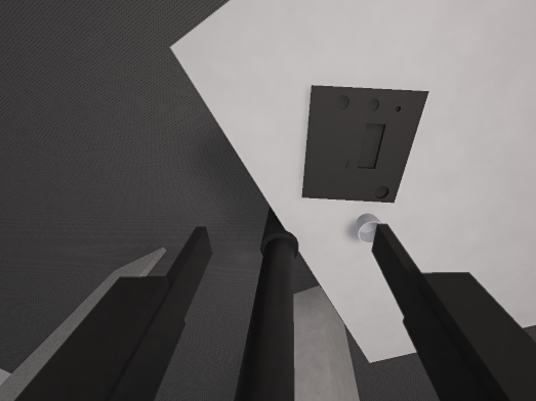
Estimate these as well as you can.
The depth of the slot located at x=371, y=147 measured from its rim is 1.0 centimetres.
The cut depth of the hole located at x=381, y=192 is 1.0 centimetres.
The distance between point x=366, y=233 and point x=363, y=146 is 19.2 centimetres.
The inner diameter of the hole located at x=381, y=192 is 2.8 centimetres.
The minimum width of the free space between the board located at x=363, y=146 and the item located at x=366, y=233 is 3.1 centimetres.
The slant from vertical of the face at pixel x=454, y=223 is 90°.
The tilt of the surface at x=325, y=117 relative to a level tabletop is 0°.
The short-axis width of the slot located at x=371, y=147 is 3.4 centimetres.
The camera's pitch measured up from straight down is 27°.
